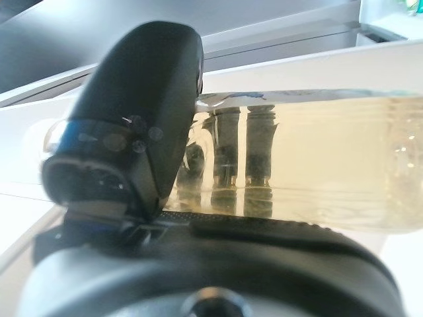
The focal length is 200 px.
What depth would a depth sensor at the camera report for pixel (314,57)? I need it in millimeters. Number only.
225
